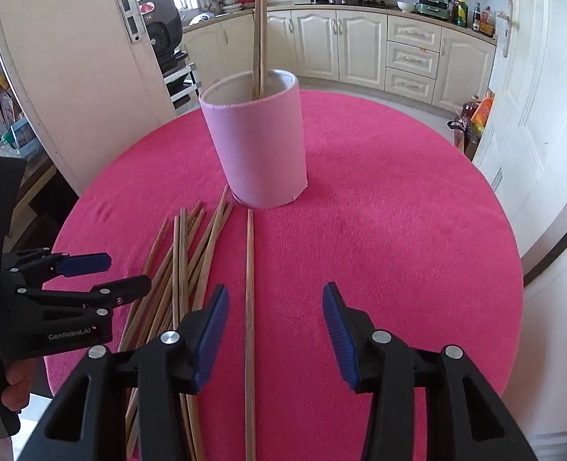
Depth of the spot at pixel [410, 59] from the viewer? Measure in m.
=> ~1.321 m
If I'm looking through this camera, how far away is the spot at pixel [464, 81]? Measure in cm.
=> ~117.7 cm
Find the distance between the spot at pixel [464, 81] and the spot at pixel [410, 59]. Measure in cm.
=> ~42.5 cm
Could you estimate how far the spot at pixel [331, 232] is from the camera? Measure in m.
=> ~0.203 m
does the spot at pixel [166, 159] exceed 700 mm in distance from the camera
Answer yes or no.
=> No
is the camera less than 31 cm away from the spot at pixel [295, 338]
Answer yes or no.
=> Yes
